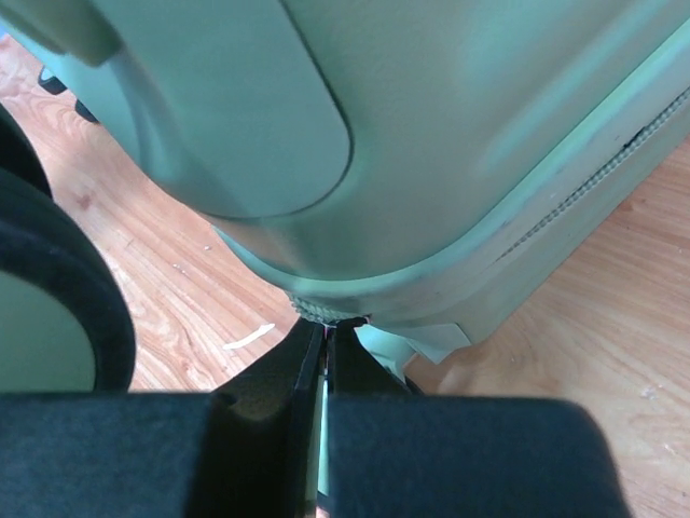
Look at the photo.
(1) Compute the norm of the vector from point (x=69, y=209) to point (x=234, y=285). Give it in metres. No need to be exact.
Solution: About 0.19 m
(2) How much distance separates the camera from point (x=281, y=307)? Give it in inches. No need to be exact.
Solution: About 10 in
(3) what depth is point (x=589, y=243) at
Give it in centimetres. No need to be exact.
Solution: About 21 cm
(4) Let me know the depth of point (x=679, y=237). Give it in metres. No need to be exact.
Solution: About 0.20 m
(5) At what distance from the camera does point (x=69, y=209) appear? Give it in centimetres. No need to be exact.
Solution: About 38 cm
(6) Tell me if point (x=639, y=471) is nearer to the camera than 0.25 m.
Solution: Yep
